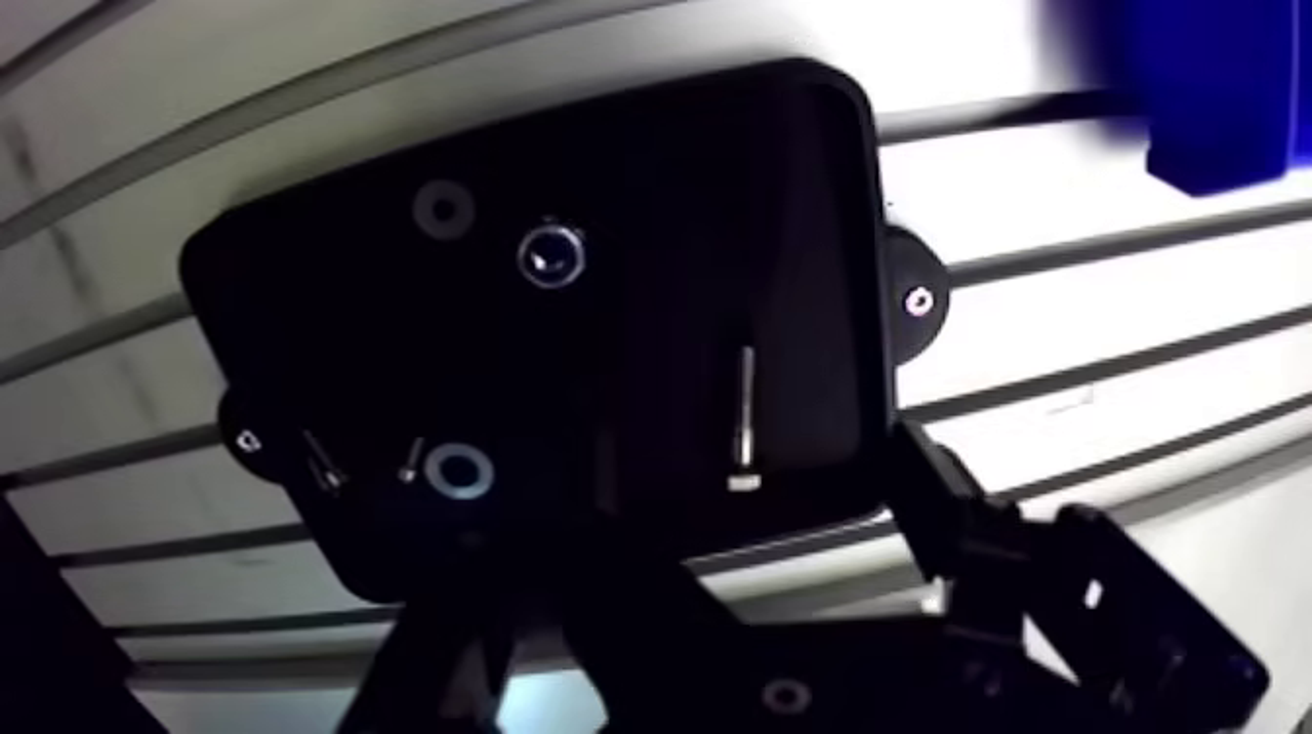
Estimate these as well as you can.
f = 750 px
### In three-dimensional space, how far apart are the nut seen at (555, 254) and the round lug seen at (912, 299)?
I'd say 105 millimeters.

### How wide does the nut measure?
18 millimeters wide.

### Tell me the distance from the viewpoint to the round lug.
It's about 211 millimeters away.

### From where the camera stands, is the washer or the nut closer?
Closer: the nut

